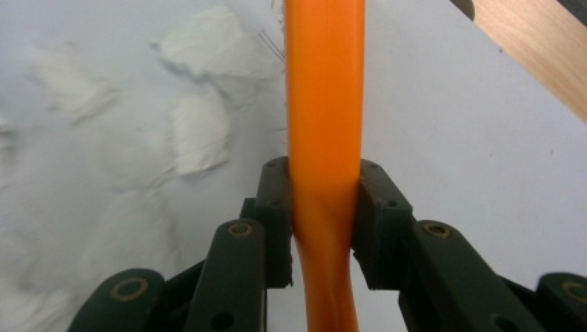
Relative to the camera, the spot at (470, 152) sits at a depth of 207 mm.
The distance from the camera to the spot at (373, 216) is 77 mm.
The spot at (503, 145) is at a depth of 211 mm.
